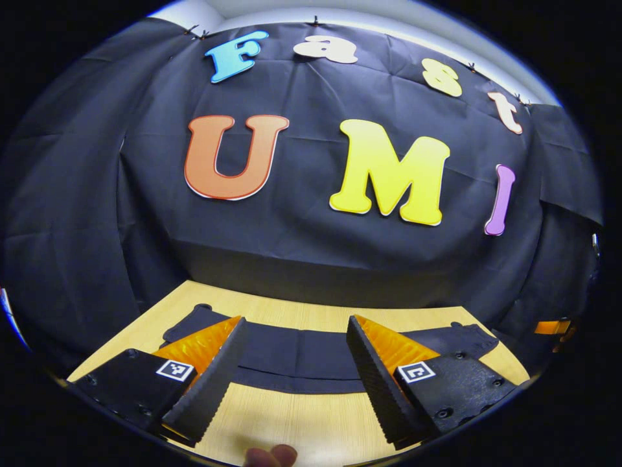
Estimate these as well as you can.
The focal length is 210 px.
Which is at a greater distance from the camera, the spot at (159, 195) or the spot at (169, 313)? The spot at (159, 195)
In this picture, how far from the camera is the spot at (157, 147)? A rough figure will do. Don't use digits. Forty-eight centimetres
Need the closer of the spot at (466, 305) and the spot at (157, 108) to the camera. The spot at (157, 108)
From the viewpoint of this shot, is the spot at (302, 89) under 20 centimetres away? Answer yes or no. No
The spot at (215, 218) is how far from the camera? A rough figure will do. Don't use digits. Fifty-six centimetres
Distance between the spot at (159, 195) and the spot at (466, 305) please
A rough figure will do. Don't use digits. One hundred twenty-eight centimetres
